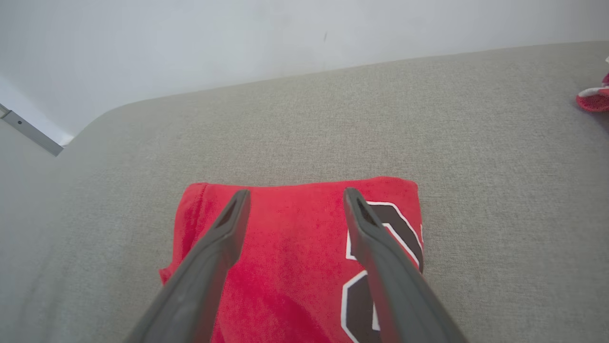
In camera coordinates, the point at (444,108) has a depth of 26cm.
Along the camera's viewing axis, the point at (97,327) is 21cm out.
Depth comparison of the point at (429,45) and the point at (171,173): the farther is the point at (429,45).
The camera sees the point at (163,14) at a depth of 50cm.
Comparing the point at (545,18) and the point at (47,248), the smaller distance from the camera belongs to the point at (47,248).
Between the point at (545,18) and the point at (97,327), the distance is 80cm.
